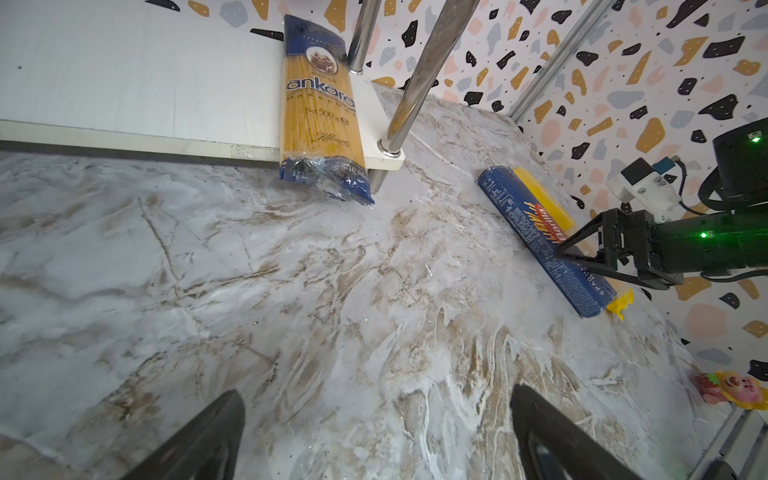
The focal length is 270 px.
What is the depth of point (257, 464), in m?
0.189
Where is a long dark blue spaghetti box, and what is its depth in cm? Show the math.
Position in the image: (588, 291)
Edge pixels: (530, 251), (559, 227)
Size in the image = √((559 − 530)² + (251 − 227)²) = 38 px
Physical size ≈ 5.8 cm
Depth = focal length × physical size ÷ size in the image = 270 × 5.8 ÷ 38 = 41.2 cm
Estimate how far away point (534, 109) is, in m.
0.756
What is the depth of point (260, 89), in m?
0.293
